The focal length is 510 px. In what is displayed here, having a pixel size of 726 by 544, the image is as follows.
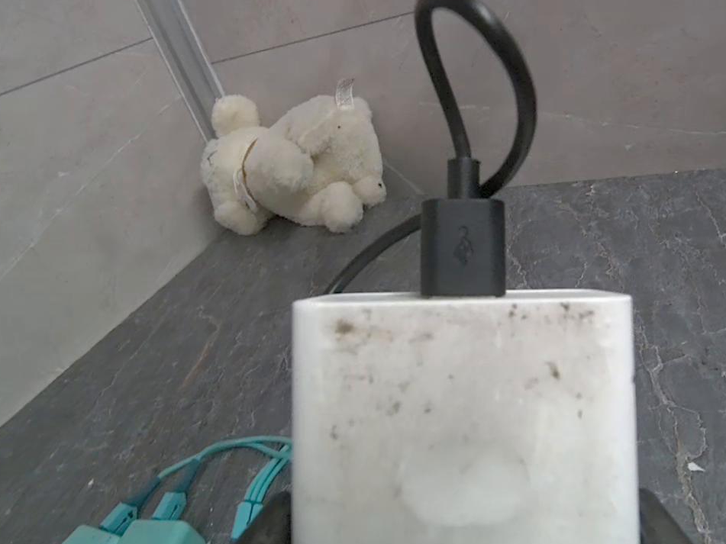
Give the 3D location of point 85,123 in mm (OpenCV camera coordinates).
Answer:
(-290, -154, 618)

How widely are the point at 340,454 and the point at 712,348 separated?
295 mm

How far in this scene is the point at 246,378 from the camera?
443 millimetres

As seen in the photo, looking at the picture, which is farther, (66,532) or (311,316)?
(66,532)

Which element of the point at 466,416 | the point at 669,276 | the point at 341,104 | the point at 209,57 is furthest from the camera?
the point at 209,57

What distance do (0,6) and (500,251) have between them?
0.64m

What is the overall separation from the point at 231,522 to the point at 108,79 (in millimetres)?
500

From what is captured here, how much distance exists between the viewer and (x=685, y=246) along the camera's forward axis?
0.36m

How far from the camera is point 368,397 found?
78 millimetres

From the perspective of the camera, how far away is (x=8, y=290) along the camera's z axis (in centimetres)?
56.3

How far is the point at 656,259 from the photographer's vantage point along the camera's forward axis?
359 mm

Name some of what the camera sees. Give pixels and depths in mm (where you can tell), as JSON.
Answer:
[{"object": "scuffed white cube-shaped charger plug", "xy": [461, 480], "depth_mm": 75}, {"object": "short black cable", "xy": [525, 95]}]

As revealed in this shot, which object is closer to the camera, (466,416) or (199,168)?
(466,416)

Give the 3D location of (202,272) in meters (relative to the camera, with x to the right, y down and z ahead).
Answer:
(-0.175, -0.002, 0.638)

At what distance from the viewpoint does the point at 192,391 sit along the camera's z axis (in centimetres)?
45.6

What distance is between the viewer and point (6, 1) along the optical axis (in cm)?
55.7

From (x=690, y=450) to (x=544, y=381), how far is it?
0.23 metres

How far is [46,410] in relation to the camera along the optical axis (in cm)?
51.8
